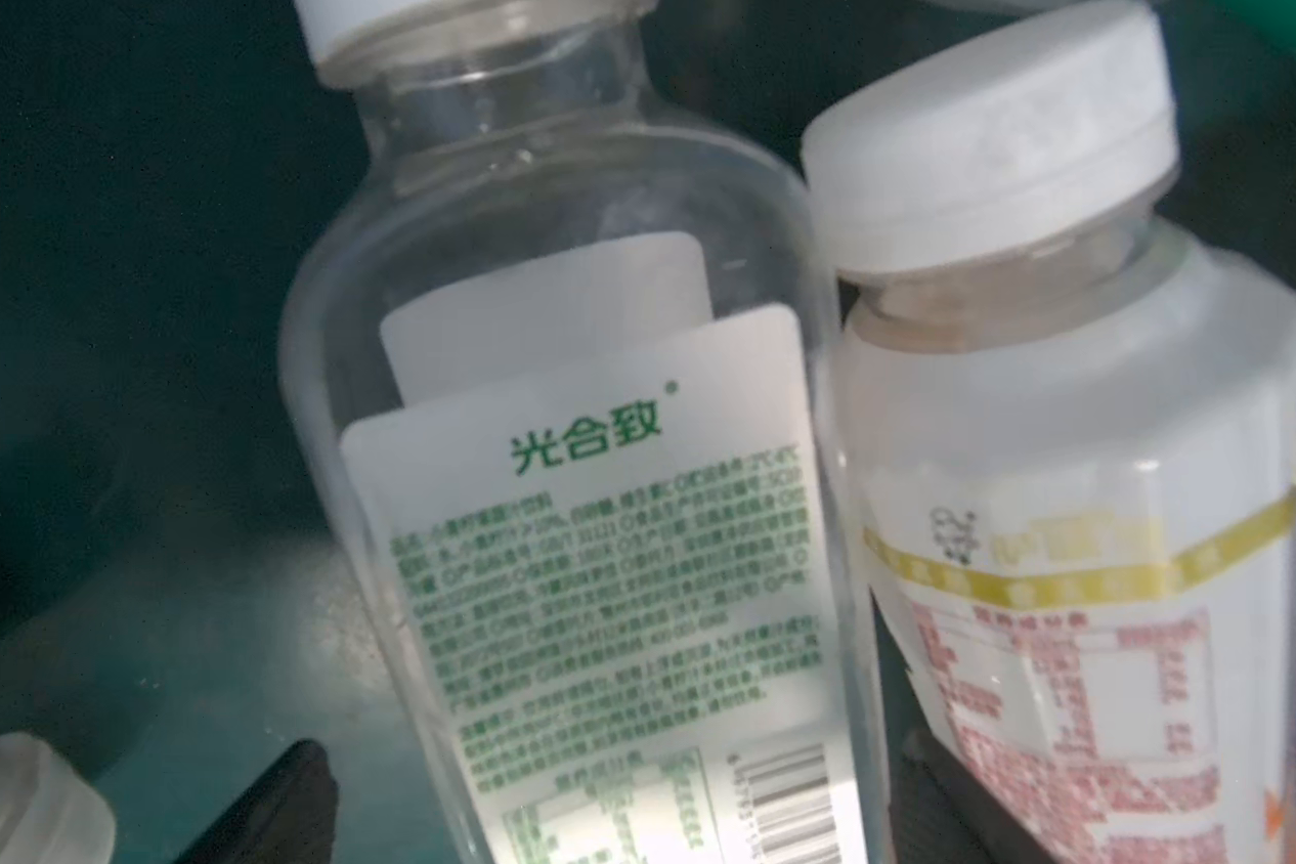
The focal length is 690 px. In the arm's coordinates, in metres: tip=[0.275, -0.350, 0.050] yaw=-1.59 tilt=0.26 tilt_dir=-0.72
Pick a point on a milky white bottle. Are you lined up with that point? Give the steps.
Milky white bottle: at (1070, 369)
Spot straight below the gripper: (606, 754)
Offset right in the picture ≈ 0.055 m
Offset up in the picture ≈ 0.051 m
Picture right, in the arm's axes = (cos(yaw), sin(yaw)) = (cos(-1.59), sin(-1.59)) = (-0.019, -1.000)
Picture up, in the arm's axes = (-sin(yaw), cos(yaw)) = (1.000, -0.019)
Move = offset right × picture right + offset up × picture up = 0.055 × (-0.019, -1.000) + 0.051 × (1.000, -0.019) = (0.050, -0.056) m
New position = tip + move = (0.275, -0.350) + (0.050, -0.056) = (0.325, -0.406) m
Length of the move = √(0.050² + (-0.056)²) = 0.075 m
Lined up (within 0.02 m)? 0.075 ≥ 0.02, so no
